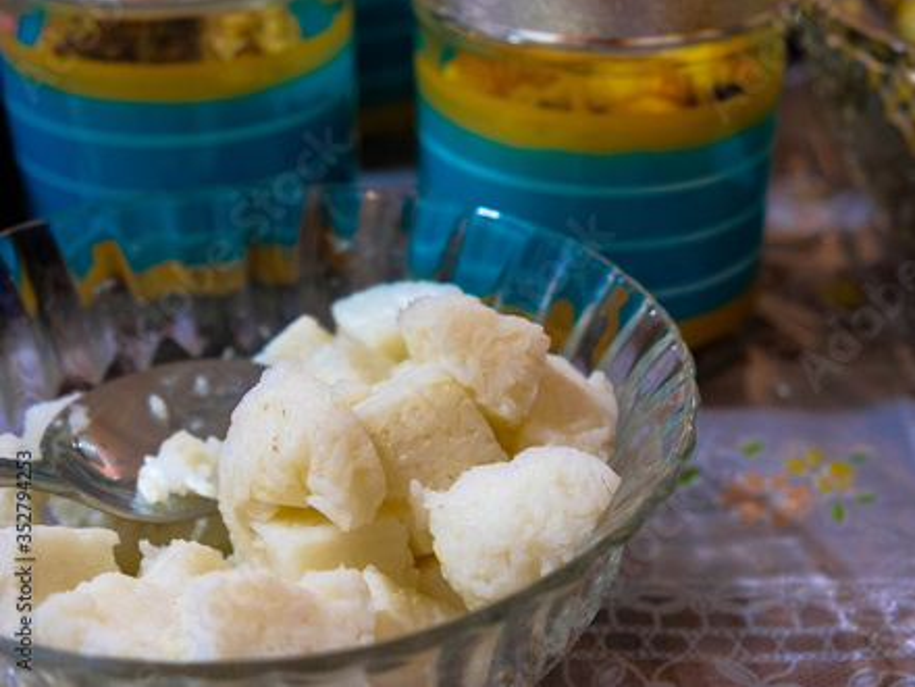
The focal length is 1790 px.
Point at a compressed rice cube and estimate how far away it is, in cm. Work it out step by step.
Location: (296, 456)
Opposite edges: (225, 442), (383, 477)
Apparent size = sqrt((383 - 225)^2 + (477 - 442)^2) = 162 px
Actual size ≈ 3.5 cm
Distance = focal length * actual size / apparent size = 1790 * 3.5 / 162 = 38.7 cm
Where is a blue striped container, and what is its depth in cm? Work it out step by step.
Location: (616, 155)
Opposite edges: (416, 67), (762, 213)
Apparent size = sqrt((762 - 416)^2 + (213 - 67)^2) = 376 px
Actual size ≈ 10.3 cm
Distance = focal length * actual size / apparent size = 1790 * 10.3 / 376 = 49.0 cm
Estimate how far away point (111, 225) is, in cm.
47.8
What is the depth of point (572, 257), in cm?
45.9
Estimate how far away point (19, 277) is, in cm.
46.4
